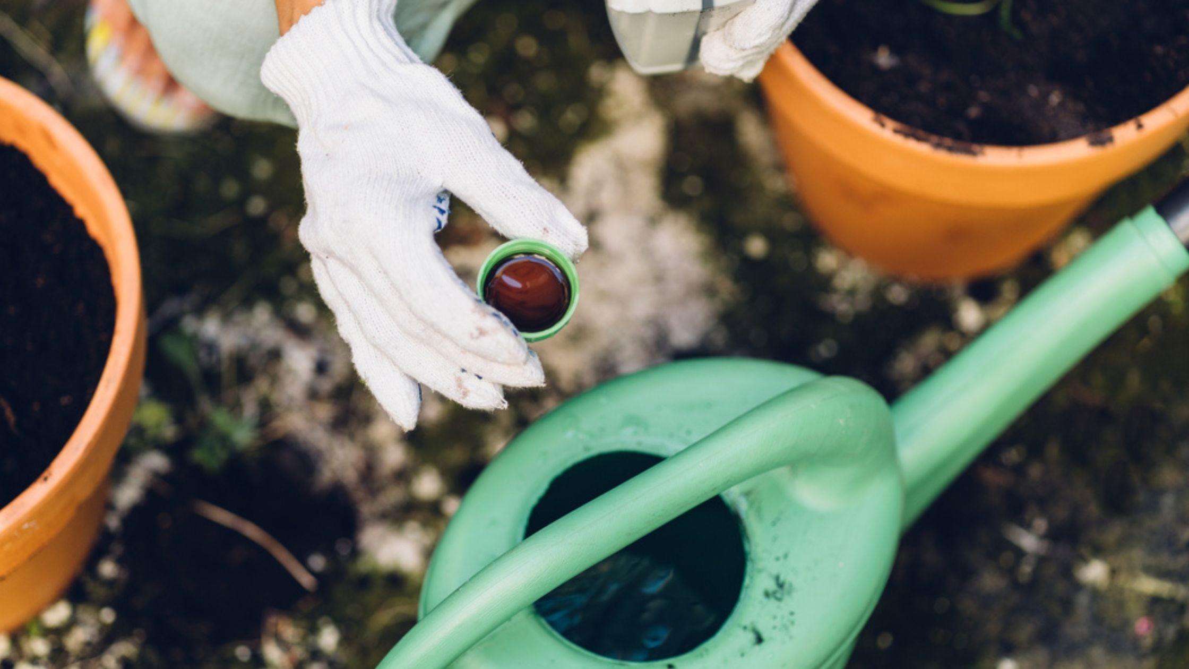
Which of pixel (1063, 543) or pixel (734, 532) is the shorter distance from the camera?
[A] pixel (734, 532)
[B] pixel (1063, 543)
A
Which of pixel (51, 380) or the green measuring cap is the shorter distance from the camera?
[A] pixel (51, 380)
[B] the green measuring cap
B
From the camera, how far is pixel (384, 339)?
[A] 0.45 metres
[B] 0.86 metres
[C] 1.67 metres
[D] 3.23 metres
A
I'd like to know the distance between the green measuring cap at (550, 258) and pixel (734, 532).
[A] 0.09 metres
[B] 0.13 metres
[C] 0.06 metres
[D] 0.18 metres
B
